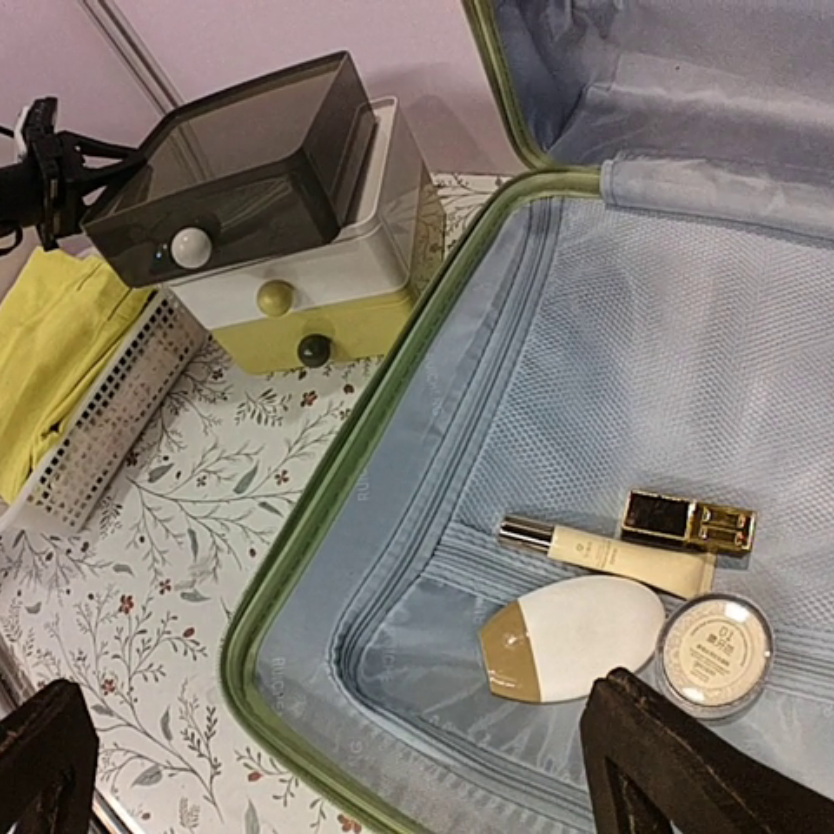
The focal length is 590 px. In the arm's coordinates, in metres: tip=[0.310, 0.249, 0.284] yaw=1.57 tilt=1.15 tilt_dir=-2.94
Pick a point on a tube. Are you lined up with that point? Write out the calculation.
Tube: at (681, 574)
Going straight down, the gripper lands at: (517, 763)
Gap right in the image: about 0.100 m
Gap up in the image: about 0.082 m
Image right, in the arm's axes = (cos(yaw), sin(yaw)) = (cos(1.57), sin(1.57)) = (0.001, 1.000)
Image up, in the arm's axes = (-sin(yaw), cos(yaw)) = (-1.000, 0.001)
Move = gap right * image right + gap up * image up = 0.100 * (0.001, 1.000) + 0.082 * (-1.000, 0.001) = (-0.082, 0.100) m
Goal = tip + move = (0.310, 0.249) + (-0.082, 0.100) = (0.228, 0.349) m
Length of the move = sqrt((-0.082)^2 + 0.100^2) = 0.129 m
Lined up (within 0.02 m)? 0.129 >= 0.02, so no
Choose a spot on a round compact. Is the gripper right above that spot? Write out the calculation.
Round compact: at (716, 642)
Going straight down, the gripper lands at: (517, 763)
Gap right in the image: about 0.105 m
Gap up in the image: about 0.037 m
Image right, in the arm's axes = (cos(yaw), sin(yaw)) = (cos(1.57), sin(1.57)) = (0.001, 1.000)
Image up, in the arm's axes = (-sin(yaw), cos(yaw)) = (-1.000, 0.001)
Move = gap right * image right + gap up * image up = 0.105 * (0.001, 1.000) + 0.037 * (-1.000, 0.001) = (-0.037, 0.105) m
Goal = tip + move = (0.310, 0.249) + (-0.037, 0.105) = (0.273, 0.354) m
Length of the move = sqrt((-0.037)^2 + 0.105^2) = 0.111 m
Lined up (within 0.02 m)? 0.111 >= 0.02, so no
